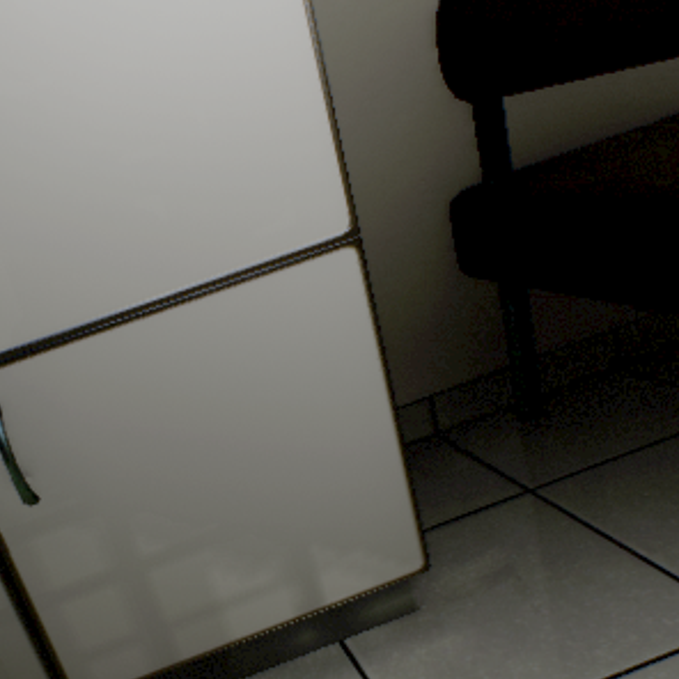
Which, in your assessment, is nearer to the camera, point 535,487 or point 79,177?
point 79,177

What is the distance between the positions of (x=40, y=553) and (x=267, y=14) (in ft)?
2.43

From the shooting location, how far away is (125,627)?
100 cm

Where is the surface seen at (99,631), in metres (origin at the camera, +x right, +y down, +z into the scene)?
(-0.35, 0.43, 0.98)

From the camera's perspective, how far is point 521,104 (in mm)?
1839

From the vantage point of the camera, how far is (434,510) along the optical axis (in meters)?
1.55

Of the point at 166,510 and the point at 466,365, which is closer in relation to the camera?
the point at 166,510

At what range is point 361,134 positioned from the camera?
67.4 inches

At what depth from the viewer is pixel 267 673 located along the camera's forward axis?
1.14 metres

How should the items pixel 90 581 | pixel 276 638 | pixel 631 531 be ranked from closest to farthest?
pixel 90 581 → pixel 276 638 → pixel 631 531

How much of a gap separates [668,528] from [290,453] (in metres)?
0.70

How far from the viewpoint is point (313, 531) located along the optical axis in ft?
3.55

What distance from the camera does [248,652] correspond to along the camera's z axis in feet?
3.72

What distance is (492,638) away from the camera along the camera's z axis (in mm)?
1140

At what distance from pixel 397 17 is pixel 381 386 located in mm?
947

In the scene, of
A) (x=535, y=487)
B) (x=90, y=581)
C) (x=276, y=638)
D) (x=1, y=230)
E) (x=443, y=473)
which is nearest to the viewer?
(x=1, y=230)

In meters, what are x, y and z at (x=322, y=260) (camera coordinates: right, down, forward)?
(-0.03, -0.10, 1.01)

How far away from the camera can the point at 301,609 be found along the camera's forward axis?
3.61 ft

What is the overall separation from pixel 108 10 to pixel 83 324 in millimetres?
354

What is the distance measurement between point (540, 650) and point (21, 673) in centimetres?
77

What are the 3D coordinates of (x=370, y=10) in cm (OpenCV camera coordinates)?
(4, -65, 167)

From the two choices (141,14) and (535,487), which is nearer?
(141,14)

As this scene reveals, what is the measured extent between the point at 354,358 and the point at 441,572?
1.66ft
